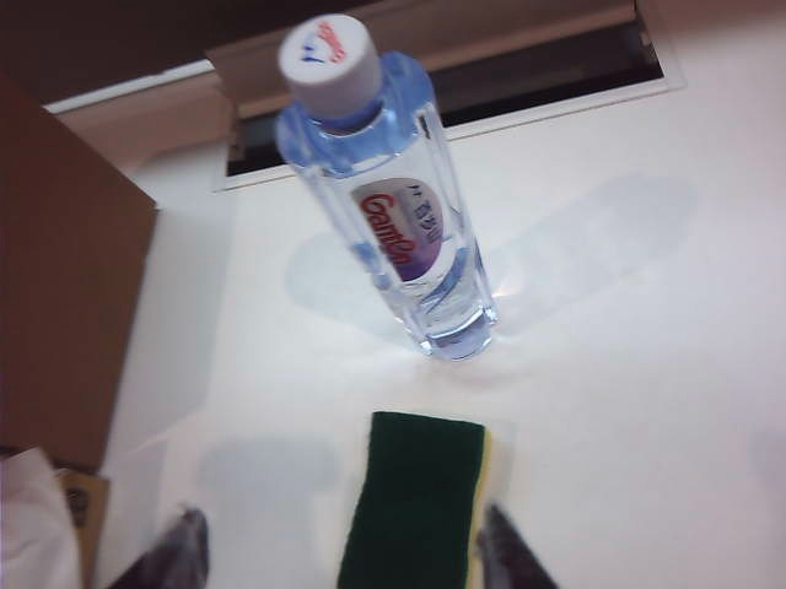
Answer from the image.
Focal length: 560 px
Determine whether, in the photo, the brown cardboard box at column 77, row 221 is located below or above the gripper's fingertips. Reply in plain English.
The brown cardboard box at column 77, row 221 appears above the gripper's fingertips in the photo.
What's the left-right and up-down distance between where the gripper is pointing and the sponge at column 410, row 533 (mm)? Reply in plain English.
Shift 12 mm right and 194 mm down.
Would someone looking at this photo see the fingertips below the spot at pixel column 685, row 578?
Nope.
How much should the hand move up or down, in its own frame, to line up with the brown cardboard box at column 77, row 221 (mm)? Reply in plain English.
The up/down offset of the brown cardboard box at column 77, row 221 from the tool axis, in the gripper's own frame, is 90 mm down.
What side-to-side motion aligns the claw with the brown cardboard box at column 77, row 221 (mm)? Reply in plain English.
Roughly 235 mm left for the brown cardboard box at column 77, row 221.
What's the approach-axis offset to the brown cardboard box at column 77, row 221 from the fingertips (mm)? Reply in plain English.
Approx. 314 mm.
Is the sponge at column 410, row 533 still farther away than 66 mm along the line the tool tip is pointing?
Yep.
